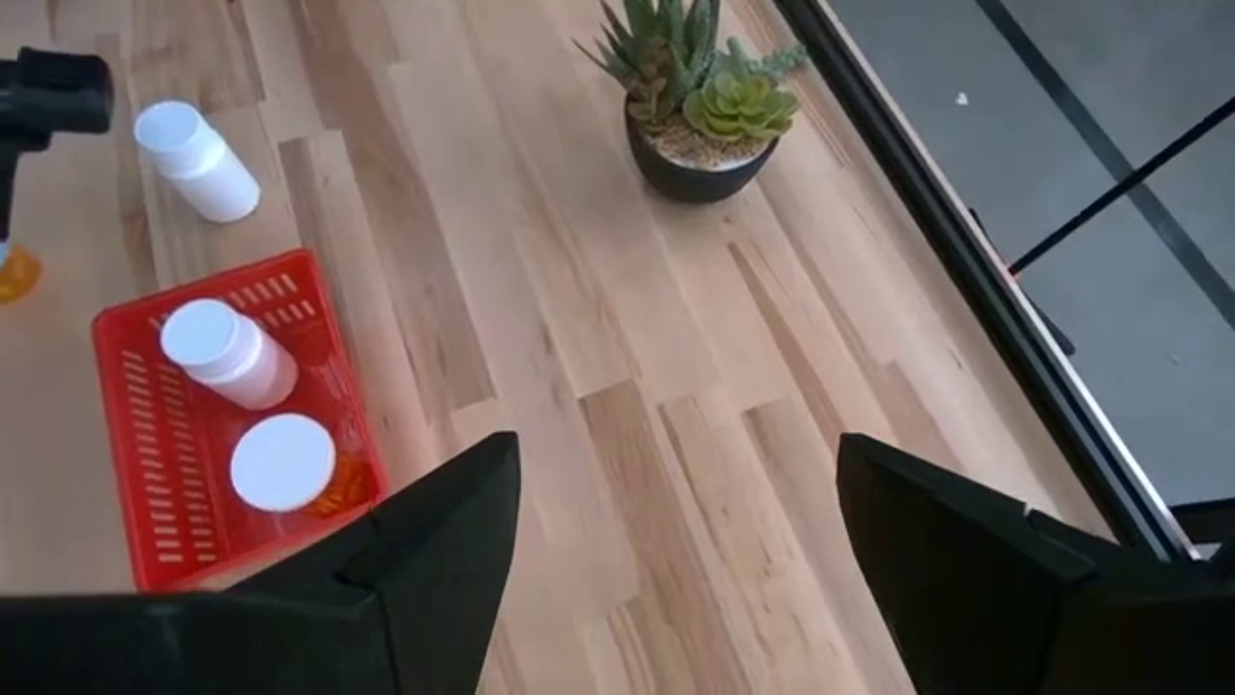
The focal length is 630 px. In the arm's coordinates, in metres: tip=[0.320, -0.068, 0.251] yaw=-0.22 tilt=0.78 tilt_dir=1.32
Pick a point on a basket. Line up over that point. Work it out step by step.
Basket: at (213, 435)
Where the gripper would land: (632, 574)
Gap right in the picture ~ -0.242 m
Gap up in the picture ~ 0.072 m
Picture right, in the arm's axes = (cos(yaw), sin(yaw)) = (cos(-0.22), sin(-0.22)) = (0.976, -0.218)
Picture up, in the arm's axes = (-sin(yaw), cos(yaw)) = (0.218, 0.976)
Move = gap right * picture right + gap up * picture up = -0.242 * (0.976, -0.218) + 0.072 * (0.218, 0.976) = (-0.220, 0.123) m
New position = tip + move = (0.320, -0.068) + (-0.220, 0.123) = (0.100, 0.055) m
Distance to move = sqrt((-0.220)**2 + 0.123**2) = 0.252 m
Lined up before moving (within 0.02 m)? 0.252 >= 0.02, so no
